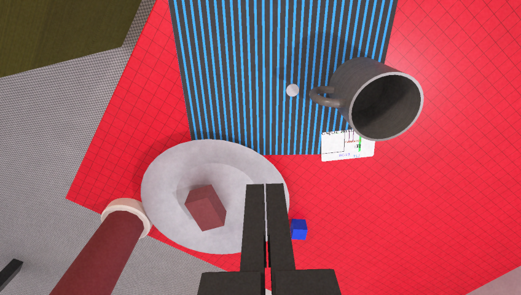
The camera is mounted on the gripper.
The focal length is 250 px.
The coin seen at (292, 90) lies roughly 10.4 inches from the fingertips.
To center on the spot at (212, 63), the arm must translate left.
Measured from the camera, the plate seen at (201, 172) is 16.9 inches away.
